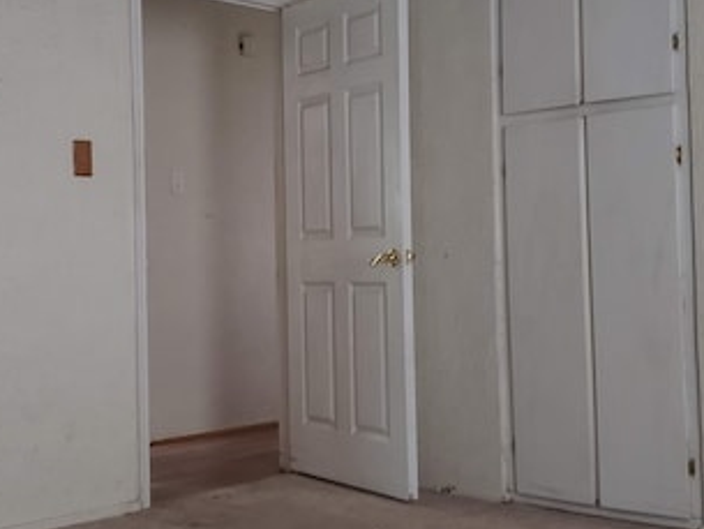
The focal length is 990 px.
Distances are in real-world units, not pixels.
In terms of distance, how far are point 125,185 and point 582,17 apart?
1823mm

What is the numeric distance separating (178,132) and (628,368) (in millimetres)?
2778

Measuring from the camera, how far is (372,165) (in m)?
3.96

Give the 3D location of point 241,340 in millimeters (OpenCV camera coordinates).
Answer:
(-626, 427, 5559)

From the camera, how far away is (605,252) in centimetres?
357

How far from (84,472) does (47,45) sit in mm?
1578

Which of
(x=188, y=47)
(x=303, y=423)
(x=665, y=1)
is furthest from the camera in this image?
(x=188, y=47)

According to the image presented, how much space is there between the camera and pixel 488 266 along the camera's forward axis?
154 inches

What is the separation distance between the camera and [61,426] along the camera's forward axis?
3.58 meters

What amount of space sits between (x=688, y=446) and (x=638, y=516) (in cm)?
33

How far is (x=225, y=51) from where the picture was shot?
549 centimetres

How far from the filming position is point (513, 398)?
3.86 metres

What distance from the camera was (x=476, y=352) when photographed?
3.96 meters

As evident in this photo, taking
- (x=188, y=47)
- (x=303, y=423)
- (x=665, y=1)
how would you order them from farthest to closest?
(x=188, y=47)
(x=303, y=423)
(x=665, y=1)

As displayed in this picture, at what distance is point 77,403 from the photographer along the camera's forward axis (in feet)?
11.9

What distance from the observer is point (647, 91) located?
345 centimetres

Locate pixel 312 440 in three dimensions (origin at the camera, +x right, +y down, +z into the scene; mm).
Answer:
(-172, 753, 4293)

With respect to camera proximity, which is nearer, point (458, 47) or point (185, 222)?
point (458, 47)

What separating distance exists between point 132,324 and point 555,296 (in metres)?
1.60

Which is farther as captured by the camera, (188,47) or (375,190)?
(188,47)

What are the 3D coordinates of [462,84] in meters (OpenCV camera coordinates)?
(0.44, -0.72, 3.96)

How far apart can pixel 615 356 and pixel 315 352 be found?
131 centimetres

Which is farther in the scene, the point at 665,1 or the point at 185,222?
the point at 185,222
